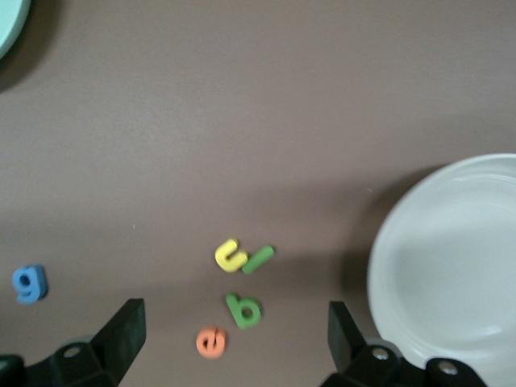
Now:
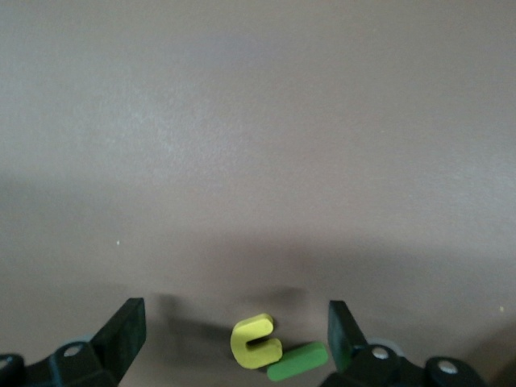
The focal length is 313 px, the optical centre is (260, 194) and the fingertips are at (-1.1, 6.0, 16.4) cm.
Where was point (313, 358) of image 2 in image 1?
[265, 254]
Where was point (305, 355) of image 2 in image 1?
[261, 254]
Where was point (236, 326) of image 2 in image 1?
[216, 250]
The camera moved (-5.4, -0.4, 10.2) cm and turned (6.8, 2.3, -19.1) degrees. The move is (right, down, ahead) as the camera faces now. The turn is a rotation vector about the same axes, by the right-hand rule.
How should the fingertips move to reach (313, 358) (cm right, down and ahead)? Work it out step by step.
Same point in image 1: (265, 254)
Lens distortion: small
With the camera's turn undone = (265, 254) rotated by (-6.8, -2.3, 19.1) degrees = (226, 289)
Parallax in x = 226 - 313 = -87 px
Pixels from centre = 226 - 260 = -34 px
Depth = (focal length × move right - pixels from centre × move ahead) / parallax = (313 × (-5.4) - (-34) × 10.2) / (-87) = (-1690.2 - (-346.8)) / (-87) = -1343.4 / (-87) = 15.4 cm
Right of the camera = (x - centre x) × depth / focal length = (313 - 260) × 15.4 / 313 = 2.6 cm
Down from the camera = (y - centre y) × depth / focal length = (358 - 194) × 15.4 / 313 = 8.1 cm
From the fingertips = (right, down, depth) - fingertips = (2.6, 8.1, 15.4) - (-1.1, 6.0, 16.4) = (3.7, 2.1, -1.0) cm
Between the fingers? no
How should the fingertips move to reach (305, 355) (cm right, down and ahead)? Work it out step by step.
Same point in image 1: (261, 254)
Lens distortion: small
With the camera's turn undone = (261, 254) rotated by (-6.8, -2.3, 19.1) degrees = (222, 288)
Parallax in x = 222 - 305 = -83 px
Pixels from centre = 222 - 260 = -38 px
Depth = (focal length × move right - pixels from centre × move ahead) / parallax = (313 × (-5.4) - (-38) × 10.2) / (-83) = (-1690.2 - (-387.6)) / (-83) = -1302.6 / (-83) = 15.7 cm
Right of the camera = (x - centre x) × depth / focal length = (305 - 260) × 15.7 / 313 = 2.3 cm
Down from the camera = (y - centre y) × depth / focal length = (355 - 194) × 15.7 / 313 = 8.1 cm
From the fingertips = (right, down, depth) - fingertips = (2.3, 8.1, 15.7) - (-1.1, 6.0, 16.4) = (3.4, 2.1, -0.7) cm
Between the fingers? no
